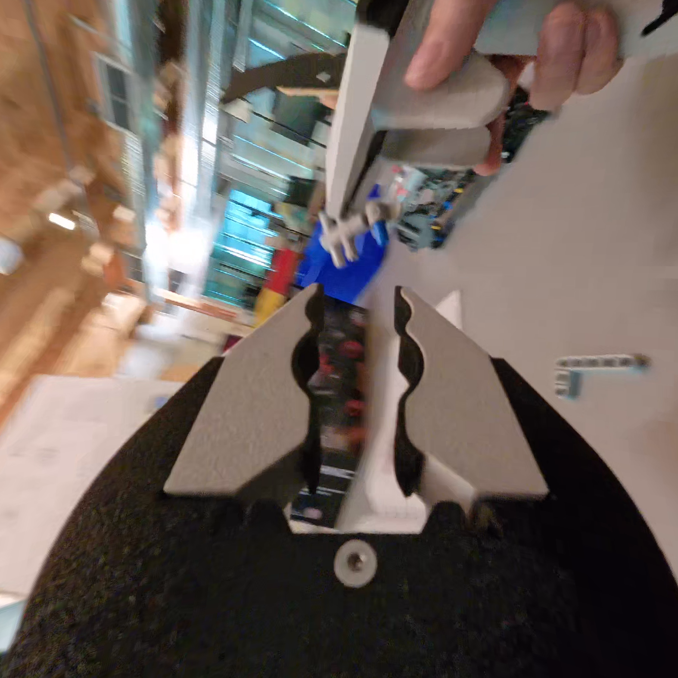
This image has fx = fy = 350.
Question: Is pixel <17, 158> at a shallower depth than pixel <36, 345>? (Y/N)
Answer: Y.

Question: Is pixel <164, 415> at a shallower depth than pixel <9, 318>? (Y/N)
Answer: Y.

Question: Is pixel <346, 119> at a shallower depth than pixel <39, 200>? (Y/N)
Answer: Y.

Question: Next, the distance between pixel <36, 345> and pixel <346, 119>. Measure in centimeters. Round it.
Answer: About 605 cm, straight-line.

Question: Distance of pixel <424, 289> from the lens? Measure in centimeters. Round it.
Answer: The depth is 40 cm.

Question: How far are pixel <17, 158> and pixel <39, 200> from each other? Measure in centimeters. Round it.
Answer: Estimated: 48 cm.

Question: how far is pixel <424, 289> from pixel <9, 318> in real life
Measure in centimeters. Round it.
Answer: Around 519 cm.

